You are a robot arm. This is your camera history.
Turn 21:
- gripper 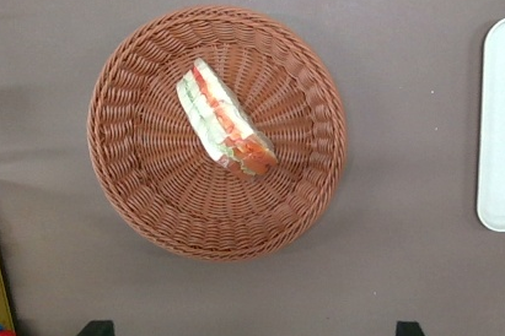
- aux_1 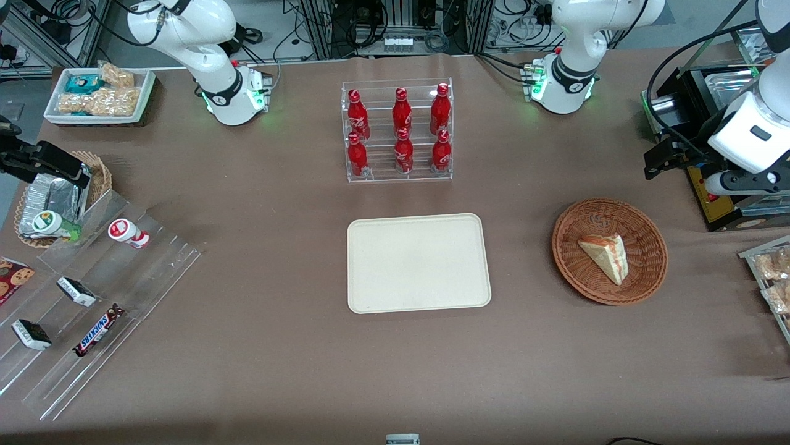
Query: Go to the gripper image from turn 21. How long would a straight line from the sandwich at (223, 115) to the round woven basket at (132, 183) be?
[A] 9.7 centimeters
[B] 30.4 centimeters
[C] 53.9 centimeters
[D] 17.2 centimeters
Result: D
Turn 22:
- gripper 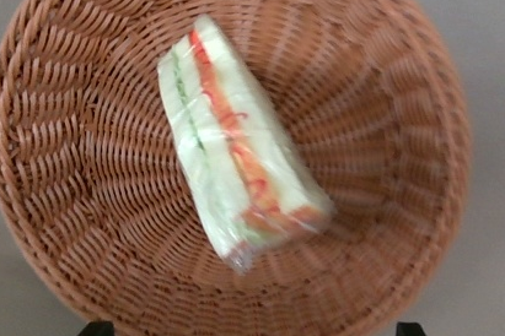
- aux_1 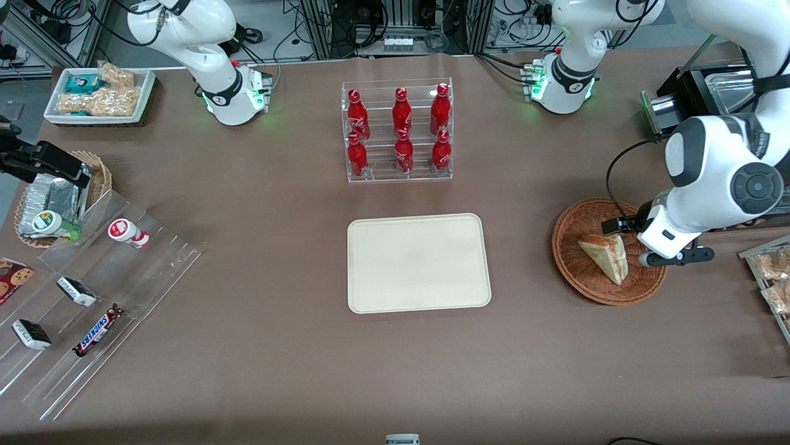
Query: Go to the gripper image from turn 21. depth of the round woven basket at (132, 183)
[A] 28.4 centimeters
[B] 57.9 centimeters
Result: B
